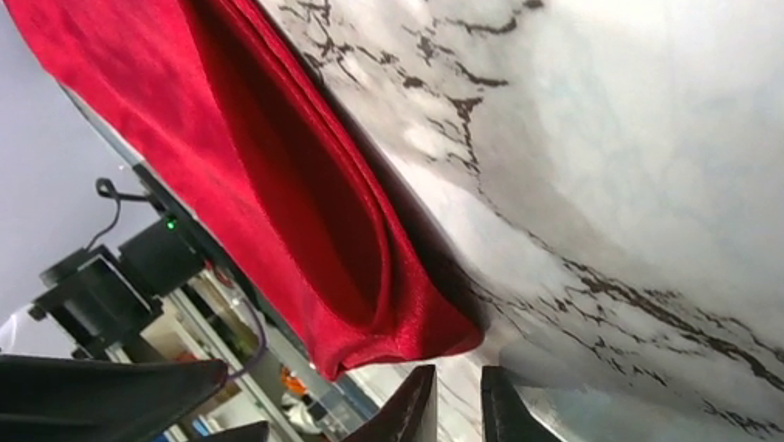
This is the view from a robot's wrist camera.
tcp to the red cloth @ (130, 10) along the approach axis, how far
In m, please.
The remaining forward travel before the fingers are even with the red cloth @ (130, 10) is 0.089 metres.

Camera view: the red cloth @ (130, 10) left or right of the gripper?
To center on the red cloth @ (130, 10), the arm must translate left.

